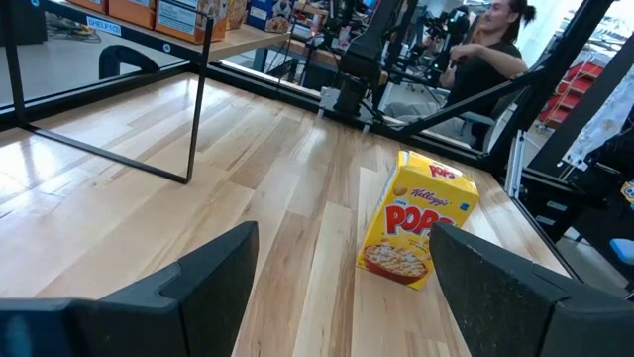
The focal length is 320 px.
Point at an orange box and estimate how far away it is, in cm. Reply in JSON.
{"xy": [137, 15], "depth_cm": 30.1}
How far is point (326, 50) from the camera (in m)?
1.774
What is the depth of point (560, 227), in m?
0.778
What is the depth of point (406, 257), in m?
0.319
